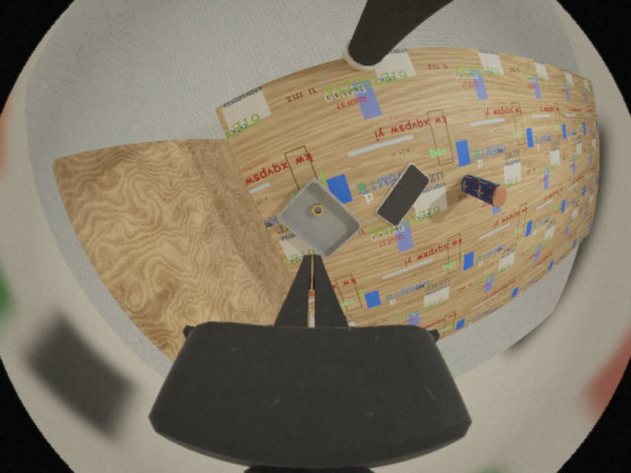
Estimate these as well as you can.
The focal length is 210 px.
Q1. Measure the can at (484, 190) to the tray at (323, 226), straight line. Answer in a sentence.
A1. The distance of the can at (484, 190) from the tray at (323, 226) is about 40.0 cm.

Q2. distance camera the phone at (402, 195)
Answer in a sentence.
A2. Relative to the camera, the phone at (402, 195) sits at a depth of 46.4 cm.

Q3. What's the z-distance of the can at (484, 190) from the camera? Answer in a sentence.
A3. From the look of it, the can at (484, 190) is 36.4 cm from the camera.

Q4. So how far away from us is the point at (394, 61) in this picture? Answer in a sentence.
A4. Seen from the camera, the point at (394, 61) lies at a depth of 33.4 cm.

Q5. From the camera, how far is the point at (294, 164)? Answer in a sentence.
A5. The z-distance from the camera to the point at (294, 164) is 44.0 cm.

